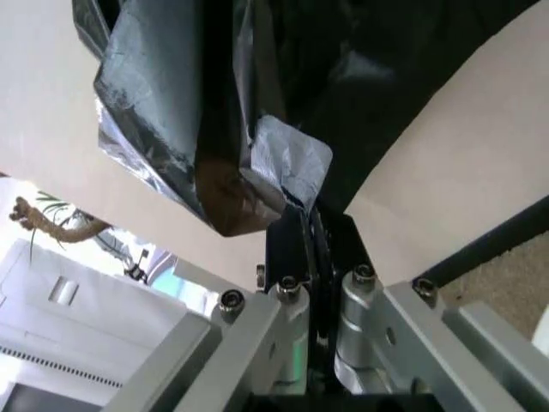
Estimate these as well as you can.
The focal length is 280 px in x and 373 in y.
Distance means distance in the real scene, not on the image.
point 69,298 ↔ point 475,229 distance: 1278 millimeters
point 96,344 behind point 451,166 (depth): 632 millimeters
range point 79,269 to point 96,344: 237 millimeters
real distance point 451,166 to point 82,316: 1228 millimeters
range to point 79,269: 1099 millimeters
